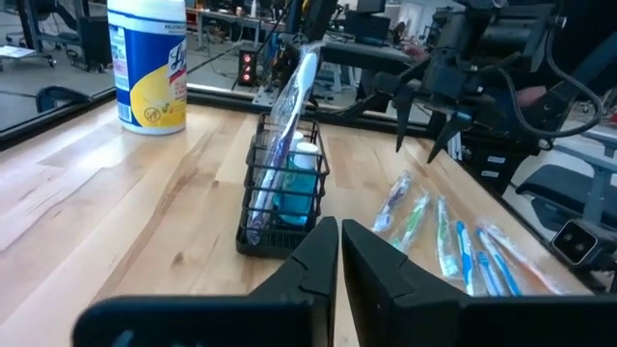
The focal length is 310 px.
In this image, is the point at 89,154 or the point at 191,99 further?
the point at 191,99

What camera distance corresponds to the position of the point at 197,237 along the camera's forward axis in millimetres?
382

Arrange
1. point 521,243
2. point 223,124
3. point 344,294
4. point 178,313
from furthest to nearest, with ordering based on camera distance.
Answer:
point 223,124, point 521,243, point 344,294, point 178,313

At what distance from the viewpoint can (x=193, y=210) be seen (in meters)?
0.425

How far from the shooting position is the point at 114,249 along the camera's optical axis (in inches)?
13.71

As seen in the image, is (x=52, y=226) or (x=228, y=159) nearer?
(x=52, y=226)

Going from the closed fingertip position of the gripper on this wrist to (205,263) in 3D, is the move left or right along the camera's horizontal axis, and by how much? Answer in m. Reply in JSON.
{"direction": "left", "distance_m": 0.128}

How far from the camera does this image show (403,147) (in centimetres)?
79.5

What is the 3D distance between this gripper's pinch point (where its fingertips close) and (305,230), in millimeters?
267

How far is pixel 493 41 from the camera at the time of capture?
1.359 ft

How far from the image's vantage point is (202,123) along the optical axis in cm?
69.8

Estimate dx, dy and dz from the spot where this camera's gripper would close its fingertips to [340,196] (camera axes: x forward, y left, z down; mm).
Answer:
(413, -39, 13)

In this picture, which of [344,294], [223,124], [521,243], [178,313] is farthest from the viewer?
[223,124]

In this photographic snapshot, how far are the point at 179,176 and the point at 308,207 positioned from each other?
24.2 cm

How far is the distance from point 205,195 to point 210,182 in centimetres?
3.5

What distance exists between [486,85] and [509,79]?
0.034m

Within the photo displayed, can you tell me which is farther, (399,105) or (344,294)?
(399,105)

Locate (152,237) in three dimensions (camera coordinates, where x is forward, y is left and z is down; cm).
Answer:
(37.3, 19.1, 7.3)

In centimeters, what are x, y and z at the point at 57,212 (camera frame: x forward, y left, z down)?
(37.9, 31.2, 4.4)

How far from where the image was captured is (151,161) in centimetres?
51.2

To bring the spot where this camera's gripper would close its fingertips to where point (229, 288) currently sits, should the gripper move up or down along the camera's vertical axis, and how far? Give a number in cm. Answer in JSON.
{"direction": "down", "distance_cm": 9.6}

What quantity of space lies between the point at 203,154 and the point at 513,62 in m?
0.497

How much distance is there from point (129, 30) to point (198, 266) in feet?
1.283

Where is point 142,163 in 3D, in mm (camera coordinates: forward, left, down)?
(504, 275, -22)

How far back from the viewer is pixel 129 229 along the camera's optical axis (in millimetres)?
378

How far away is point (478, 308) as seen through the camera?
0.035 m

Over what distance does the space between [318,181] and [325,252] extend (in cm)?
27.8
